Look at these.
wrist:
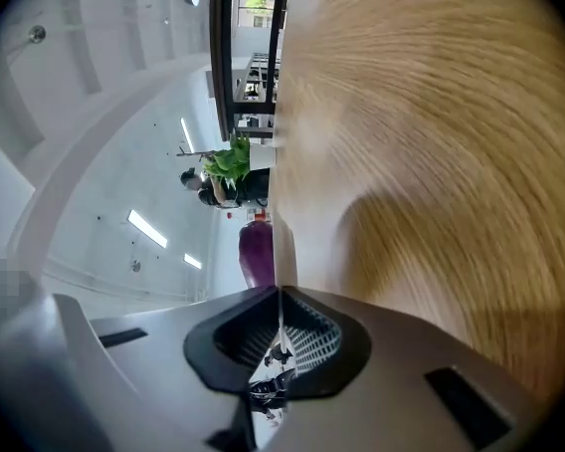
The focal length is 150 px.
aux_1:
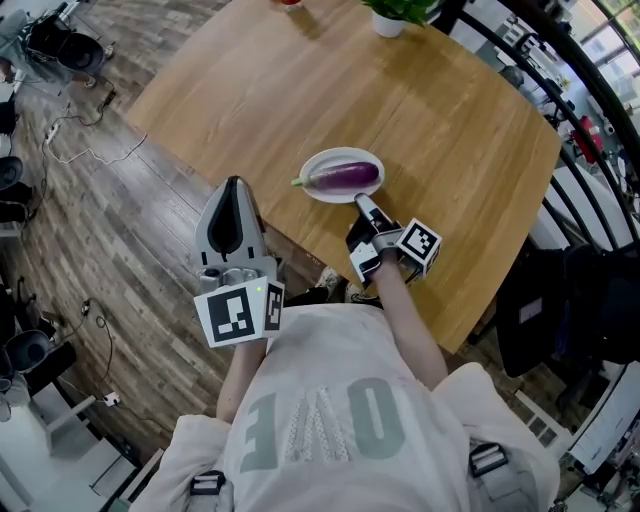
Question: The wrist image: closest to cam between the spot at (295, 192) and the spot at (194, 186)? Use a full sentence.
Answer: Out of the spot at (295, 192) and the spot at (194, 186), closest to the camera is the spot at (295, 192).

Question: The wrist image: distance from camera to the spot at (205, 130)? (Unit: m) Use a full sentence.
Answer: The estimated depth of the spot at (205, 130) from the camera is 4.31 m.

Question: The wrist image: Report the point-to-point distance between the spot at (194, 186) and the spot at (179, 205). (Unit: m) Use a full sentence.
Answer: A straight line from the spot at (194, 186) to the spot at (179, 205) would be 3.82 m long.

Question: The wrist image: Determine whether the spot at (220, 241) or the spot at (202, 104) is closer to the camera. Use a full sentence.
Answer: Comparing the spot at (220, 241) and the spot at (202, 104), the smaller distance from the camera belongs to the spot at (202, 104).

